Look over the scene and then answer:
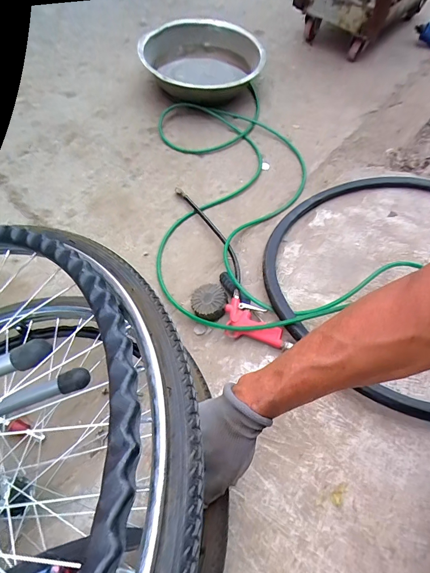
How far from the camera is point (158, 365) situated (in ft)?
0.895

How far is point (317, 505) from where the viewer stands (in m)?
0.440

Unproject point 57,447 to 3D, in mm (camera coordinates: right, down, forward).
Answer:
(-261, 267, 551)

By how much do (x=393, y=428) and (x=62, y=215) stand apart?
2.541ft

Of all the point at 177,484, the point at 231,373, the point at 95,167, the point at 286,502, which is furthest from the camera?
the point at 95,167

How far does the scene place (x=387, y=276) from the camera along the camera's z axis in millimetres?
645

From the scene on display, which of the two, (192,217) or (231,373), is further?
(192,217)

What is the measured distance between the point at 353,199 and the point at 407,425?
53.9 cm

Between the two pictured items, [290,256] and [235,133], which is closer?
[290,256]

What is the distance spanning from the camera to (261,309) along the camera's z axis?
2.050 ft

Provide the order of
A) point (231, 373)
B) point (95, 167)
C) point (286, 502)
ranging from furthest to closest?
point (95, 167) > point (231, 373) > point (286, 502)

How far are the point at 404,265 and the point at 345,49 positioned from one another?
1140mm

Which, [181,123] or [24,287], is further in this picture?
[181,123]

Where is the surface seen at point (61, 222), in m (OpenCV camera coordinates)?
(-0.352, -0.148, 0.761)

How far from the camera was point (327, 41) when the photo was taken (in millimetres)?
1185

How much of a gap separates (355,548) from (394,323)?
317mm

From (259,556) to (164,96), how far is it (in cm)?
110.4

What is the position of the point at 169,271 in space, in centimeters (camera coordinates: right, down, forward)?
(-9.8, -3.3, 72.0)

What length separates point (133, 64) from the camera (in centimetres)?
114.3

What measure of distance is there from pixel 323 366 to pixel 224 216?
54.8cm

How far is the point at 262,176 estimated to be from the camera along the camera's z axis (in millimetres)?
883

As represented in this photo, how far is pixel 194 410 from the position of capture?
25.0 cm

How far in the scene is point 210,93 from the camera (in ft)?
3.031
